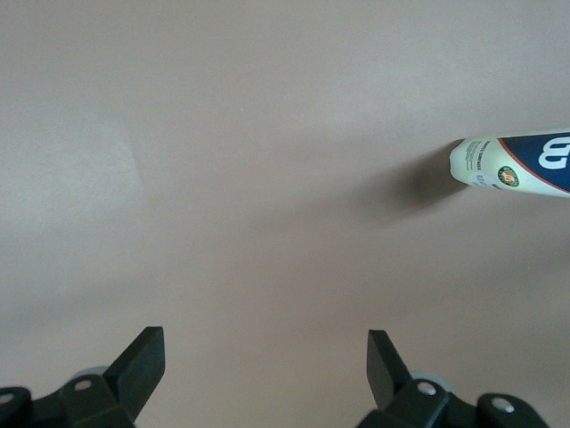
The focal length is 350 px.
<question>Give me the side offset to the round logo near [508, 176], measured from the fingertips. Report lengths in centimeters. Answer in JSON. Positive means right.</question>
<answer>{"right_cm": 27.4}</answer>
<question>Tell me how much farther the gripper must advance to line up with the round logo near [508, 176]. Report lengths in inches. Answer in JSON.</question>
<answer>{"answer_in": 10.0}</answer>
